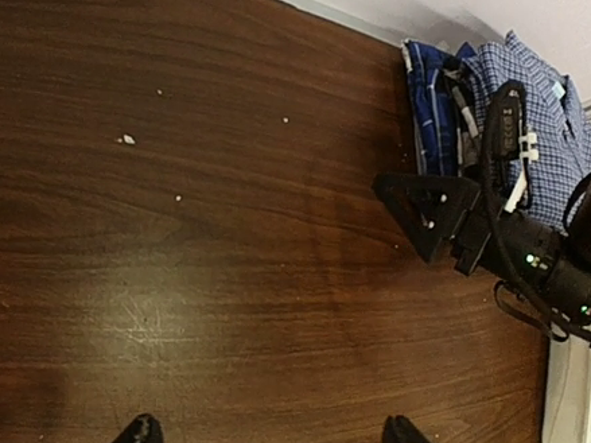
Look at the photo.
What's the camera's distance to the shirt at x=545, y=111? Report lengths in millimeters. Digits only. 426
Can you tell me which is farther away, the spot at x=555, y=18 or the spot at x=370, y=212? spot at x=555, y=18
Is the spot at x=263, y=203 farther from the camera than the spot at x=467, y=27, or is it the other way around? spot at x=467, y=27
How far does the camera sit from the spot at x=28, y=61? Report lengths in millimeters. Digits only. 269
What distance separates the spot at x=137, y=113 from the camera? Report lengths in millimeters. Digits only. 309
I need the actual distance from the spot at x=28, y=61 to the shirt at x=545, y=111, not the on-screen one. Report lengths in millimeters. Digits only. 484
